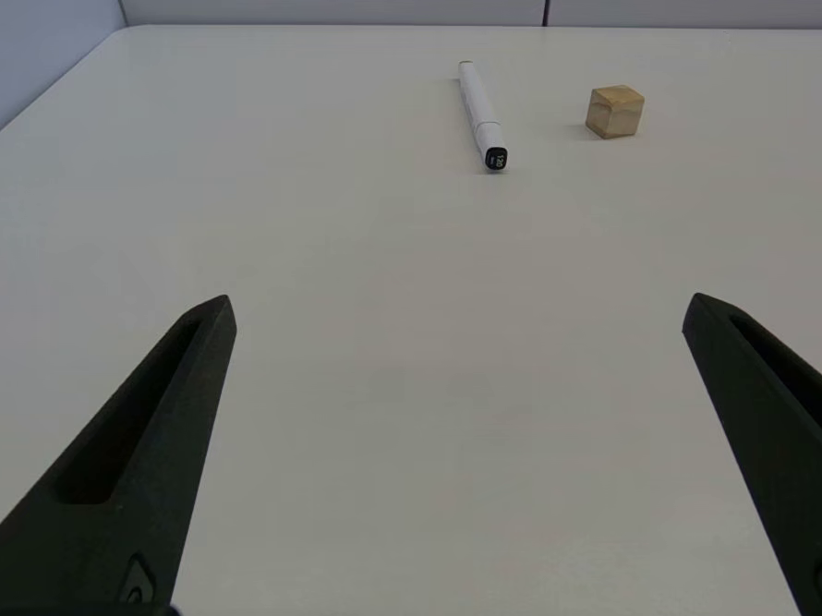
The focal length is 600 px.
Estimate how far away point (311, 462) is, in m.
0.21
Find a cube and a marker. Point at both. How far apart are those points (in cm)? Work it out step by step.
Cube: at (617, 102), depth ≈ 38.0 cm
Marker: at (485, 126), depth ≈ 37.3 cm
Offset across the image ≈ 8.7 cm
Depth offset = 38.0 - 37.3 = 0.7 cm
Straight-line distance = √(offset across the image² + depth offset²) = √(8.7² + 0.7²) = 8.7 cm
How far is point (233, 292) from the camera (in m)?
0.28
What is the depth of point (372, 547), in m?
0.18
